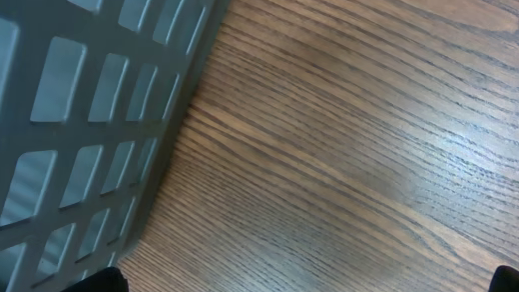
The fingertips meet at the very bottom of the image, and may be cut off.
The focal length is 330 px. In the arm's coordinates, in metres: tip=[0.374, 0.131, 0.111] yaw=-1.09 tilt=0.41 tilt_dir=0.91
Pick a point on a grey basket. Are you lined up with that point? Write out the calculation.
Grey basket: at (92, 55)
Going straight down, the gripper lands at: (329, 208)
Error right in the picture ≈ -0.084 m
Error up in the picture ≈ 0.074 m
Picture right, in the arm's axes = (cos(yaw), sin(yaw)) = (cos(-1.09), sin(-1.09)) = (0.462, -0.887)
Picture up, in the arm's axes = (-sin(yaw), cos(yaw)) = (0.887, 0.462)
Move = error right × picture right + error up × picture up = -0.084 × (0.462, -0.887) + 0.074 × (0.887, 0.462) = (0.027, 0.109) m
Goal = tip + move = (0.374, 0.131) + (0.027, 0.109) = (0.401, 0.240) m
Distance to move = √(0.027² + 0.109²) = 0.112 m
Lined up (within 0.02 m)? 0.112 ≥ 0.02, so no
